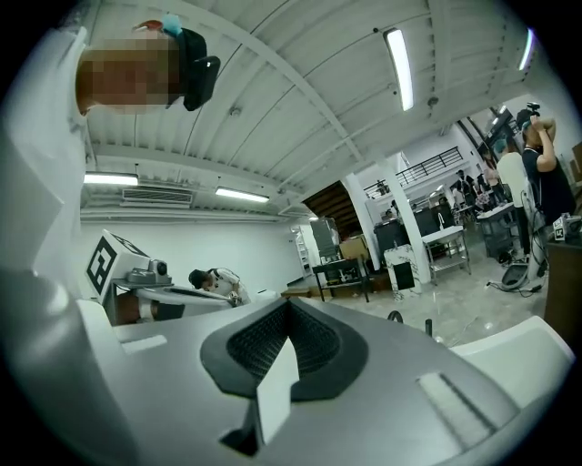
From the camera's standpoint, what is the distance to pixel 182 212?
2.213 meters

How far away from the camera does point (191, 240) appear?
261.1cm

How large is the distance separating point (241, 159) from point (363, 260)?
296.2 cm

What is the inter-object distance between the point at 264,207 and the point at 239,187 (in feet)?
4.390

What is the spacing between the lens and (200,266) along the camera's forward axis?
2.594 meters

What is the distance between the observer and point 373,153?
2371mm

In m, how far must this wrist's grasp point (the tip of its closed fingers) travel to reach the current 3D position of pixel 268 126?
2.085

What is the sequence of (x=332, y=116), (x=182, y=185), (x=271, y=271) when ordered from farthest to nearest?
(x=271, y=271) > (x=182, y=185) > (x=332, y=116)

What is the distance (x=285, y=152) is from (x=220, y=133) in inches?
43.00

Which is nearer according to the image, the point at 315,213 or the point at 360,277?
the point at 360,277

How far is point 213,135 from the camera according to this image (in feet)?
4.619

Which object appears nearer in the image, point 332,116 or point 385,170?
point 332,116

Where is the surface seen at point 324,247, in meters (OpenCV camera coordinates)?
(0.857, 0.405, 3.417)

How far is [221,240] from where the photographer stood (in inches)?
123.33

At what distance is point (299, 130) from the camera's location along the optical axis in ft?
5.739

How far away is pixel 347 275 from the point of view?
2.838 meters

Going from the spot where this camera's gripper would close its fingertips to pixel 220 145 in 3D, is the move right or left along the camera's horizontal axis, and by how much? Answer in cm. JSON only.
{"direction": "left", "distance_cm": 97.2}

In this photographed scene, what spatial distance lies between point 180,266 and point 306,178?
3.382 m

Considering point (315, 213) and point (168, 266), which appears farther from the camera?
point (315, 213)

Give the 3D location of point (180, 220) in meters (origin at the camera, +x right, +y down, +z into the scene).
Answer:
(-2.379, -0.228, 2.484)

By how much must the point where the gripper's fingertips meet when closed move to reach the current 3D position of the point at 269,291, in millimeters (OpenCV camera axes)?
(-520, 1465, 3138)

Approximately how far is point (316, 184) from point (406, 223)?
2247mm

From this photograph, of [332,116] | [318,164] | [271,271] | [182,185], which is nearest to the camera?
[332,116]

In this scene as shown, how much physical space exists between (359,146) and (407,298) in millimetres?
2865

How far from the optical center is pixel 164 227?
2240 mm

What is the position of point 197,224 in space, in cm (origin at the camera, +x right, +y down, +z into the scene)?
(-215.4, -16.0, 281.7)

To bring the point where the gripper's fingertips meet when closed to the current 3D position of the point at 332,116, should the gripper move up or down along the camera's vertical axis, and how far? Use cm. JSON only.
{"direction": "up", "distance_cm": 152.3}
